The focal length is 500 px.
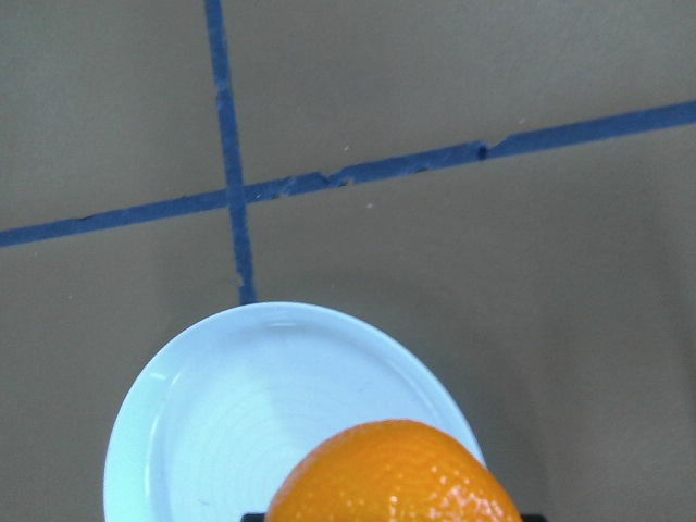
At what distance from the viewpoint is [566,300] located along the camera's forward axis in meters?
0.22

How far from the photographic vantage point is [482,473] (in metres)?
0.14

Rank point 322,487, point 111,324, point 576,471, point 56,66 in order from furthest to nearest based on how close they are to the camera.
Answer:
point 56,66
point 111,324
point 576,471
point 322,487

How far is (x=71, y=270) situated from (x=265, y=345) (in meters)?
0.13

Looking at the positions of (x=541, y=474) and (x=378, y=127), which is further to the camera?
(x=378, y=127)

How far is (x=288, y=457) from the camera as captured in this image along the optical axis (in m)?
0.25

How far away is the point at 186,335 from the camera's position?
0.814ft

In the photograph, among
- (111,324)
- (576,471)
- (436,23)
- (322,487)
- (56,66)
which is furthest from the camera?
(56,66)

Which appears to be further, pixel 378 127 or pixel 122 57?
pixel 122 57

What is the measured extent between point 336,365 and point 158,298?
0.11 m

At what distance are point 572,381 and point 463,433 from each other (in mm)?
54

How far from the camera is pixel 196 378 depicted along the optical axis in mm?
261

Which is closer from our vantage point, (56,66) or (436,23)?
(436,23)

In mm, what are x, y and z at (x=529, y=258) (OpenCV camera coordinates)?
(82, 0, 229)

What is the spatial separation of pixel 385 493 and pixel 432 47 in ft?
0.67

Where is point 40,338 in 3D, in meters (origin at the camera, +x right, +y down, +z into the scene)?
(-0.181, 0.047, 0.295)

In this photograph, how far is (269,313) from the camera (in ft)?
0.79

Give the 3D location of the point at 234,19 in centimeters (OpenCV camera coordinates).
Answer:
(-6.3, -13.1, 27.5)

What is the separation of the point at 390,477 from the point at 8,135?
31.4 centimetres

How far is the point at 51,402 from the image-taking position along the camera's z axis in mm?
290

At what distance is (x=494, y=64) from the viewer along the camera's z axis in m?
0.24

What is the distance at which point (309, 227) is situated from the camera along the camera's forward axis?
0.26 metres

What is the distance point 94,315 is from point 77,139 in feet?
0.34
